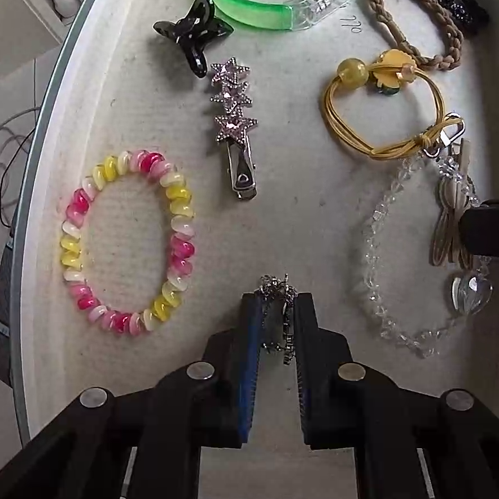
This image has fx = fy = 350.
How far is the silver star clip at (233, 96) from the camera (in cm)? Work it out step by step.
Real span ≈ 1.5 cm
Endpoints: (210, 100), (246, 94)
Apparent span = √((246 - 210)² + (100 - 94)²) = 36 px
Depth = focal length · real span / apparent span = 350 · 1.5 / 36 = 14.6 cm
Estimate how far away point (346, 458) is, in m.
0.122
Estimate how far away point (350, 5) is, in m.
0.153
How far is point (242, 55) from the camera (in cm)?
14.7
